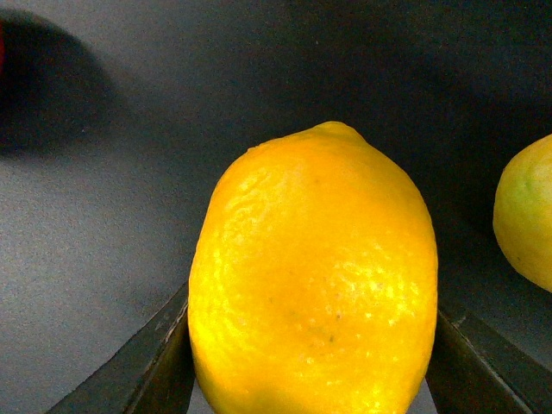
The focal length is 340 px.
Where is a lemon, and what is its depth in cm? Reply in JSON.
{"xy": [313, 308], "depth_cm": 6.6}
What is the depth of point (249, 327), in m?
0.066
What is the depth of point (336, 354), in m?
0.065
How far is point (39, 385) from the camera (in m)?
0.129
